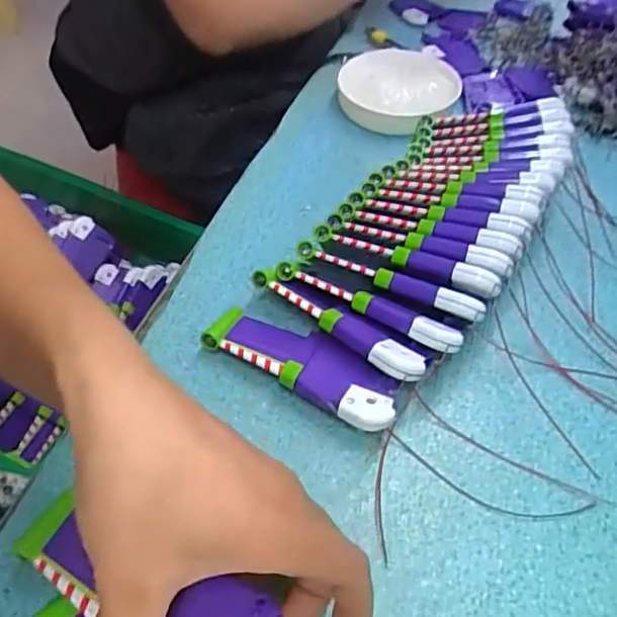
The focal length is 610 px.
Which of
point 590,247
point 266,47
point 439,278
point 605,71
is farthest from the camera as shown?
point 266,47

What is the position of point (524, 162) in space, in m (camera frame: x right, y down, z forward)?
(0.156, -0.106, 0.440)

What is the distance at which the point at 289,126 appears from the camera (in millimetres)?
543

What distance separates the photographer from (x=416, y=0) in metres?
0.725

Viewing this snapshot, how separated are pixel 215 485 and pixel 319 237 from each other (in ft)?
0.712

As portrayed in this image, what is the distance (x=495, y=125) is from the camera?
18.95 inches

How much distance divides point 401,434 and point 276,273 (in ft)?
0.414

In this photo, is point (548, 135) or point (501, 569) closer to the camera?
point (501, 569)

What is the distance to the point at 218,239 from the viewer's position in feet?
1.457

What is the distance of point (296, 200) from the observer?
47.0cm

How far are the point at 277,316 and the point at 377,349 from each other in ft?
0.273

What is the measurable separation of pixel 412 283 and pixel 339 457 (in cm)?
11.1

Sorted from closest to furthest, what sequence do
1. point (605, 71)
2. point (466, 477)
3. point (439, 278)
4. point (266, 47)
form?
point (466, 477) → point (439, 278) → point (605, 71) → point (266, 47)

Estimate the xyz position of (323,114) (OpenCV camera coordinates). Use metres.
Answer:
(0.013, -0.177, 0.556)

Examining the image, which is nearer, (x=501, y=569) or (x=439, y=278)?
(x=501, y=569)

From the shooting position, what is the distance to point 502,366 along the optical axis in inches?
14.79

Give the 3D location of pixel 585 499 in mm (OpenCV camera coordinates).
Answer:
(145, 100, 319)

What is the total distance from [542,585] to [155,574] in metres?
0.187

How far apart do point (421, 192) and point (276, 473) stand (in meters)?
0.255

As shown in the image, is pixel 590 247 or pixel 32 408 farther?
pixel 32 408

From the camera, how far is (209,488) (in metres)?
0.214

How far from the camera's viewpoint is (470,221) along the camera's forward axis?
39.4 centimetres

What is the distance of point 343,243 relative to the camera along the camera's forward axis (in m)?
0.395
